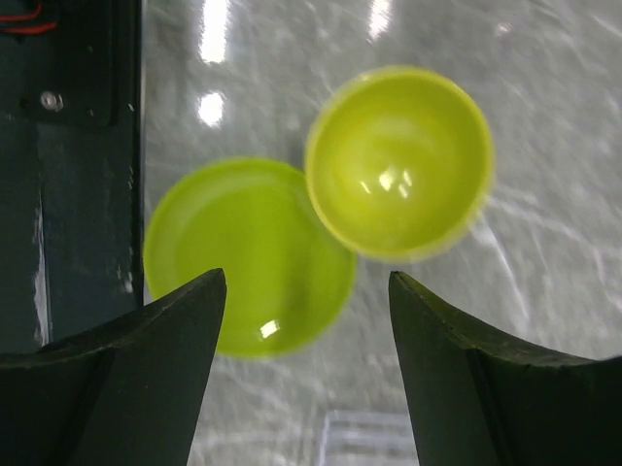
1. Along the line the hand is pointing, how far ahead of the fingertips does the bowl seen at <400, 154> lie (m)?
0.12 metres.
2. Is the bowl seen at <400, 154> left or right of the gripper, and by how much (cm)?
Right by 6 centimetres.
